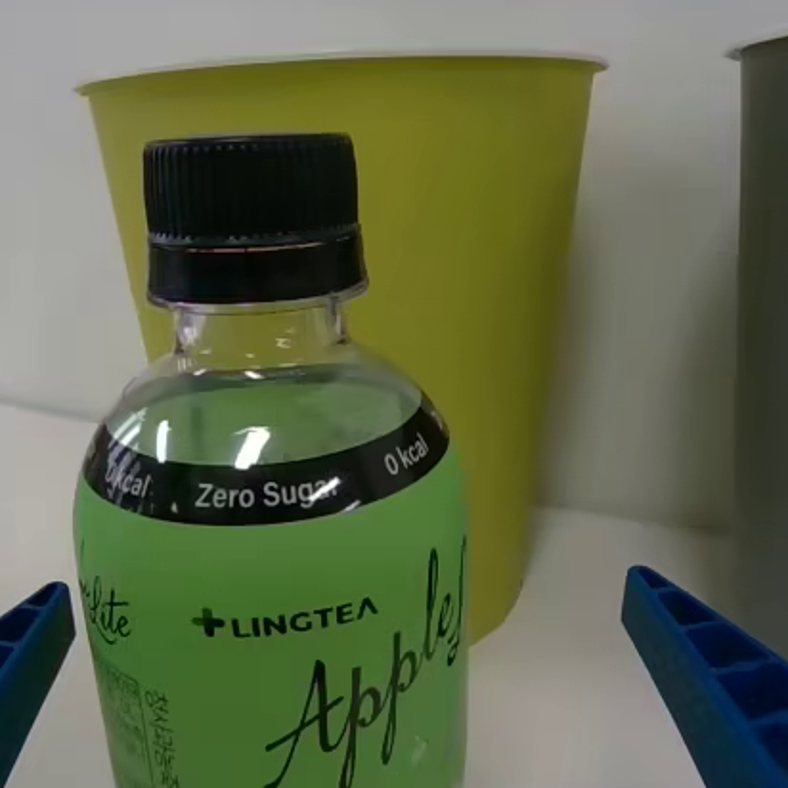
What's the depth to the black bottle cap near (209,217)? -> 96 mm.
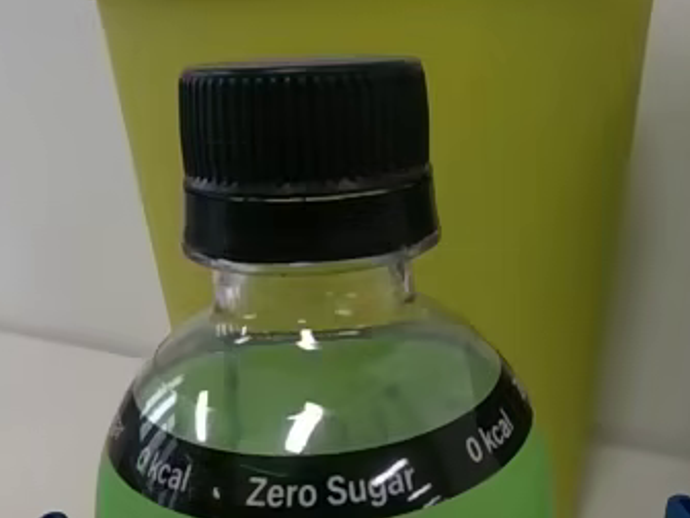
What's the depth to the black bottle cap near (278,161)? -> 88 mm.
